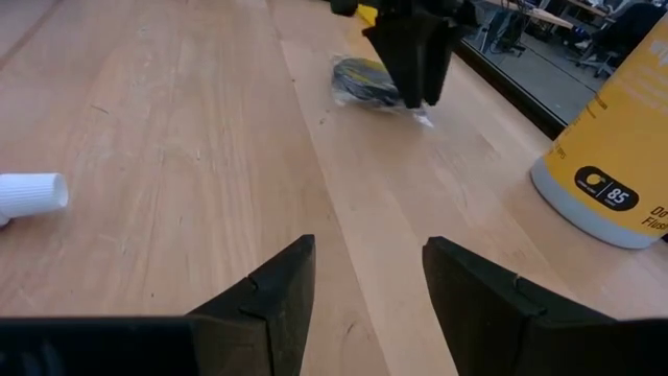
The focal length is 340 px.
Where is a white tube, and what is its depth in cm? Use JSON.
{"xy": [33, 192], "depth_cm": 13.2}
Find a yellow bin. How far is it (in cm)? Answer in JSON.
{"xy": [599, 175], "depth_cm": 24.8}
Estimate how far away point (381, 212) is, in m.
0.214
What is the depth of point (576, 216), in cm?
26.5
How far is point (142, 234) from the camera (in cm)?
15.3
